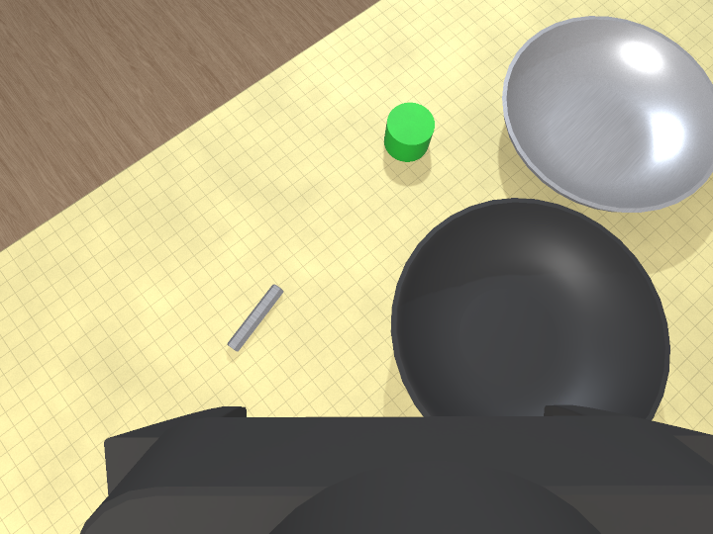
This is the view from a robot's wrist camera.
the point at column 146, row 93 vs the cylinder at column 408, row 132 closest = the cylinder at column 408, row 132
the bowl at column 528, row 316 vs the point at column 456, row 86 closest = the bowl at column 528, row 316
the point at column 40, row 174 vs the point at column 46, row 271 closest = the point at column 46, row 271
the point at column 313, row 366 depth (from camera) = 314 millimetres
